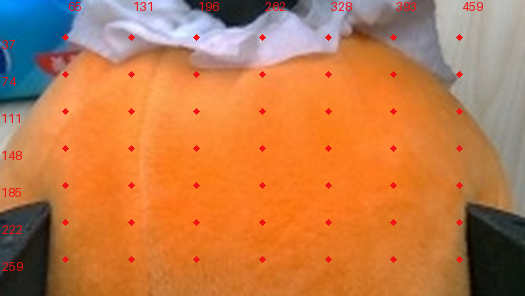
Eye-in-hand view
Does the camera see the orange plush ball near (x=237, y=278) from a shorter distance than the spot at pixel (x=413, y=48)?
yes

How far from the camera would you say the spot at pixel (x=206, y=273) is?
2.8 in

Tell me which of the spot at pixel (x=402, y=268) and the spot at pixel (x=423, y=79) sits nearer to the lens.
the spot at pixel (x=402, y=268)

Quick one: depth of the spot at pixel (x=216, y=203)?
3.0 in

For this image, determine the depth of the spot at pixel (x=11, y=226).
3.0 in

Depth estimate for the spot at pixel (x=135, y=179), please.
3.1 in

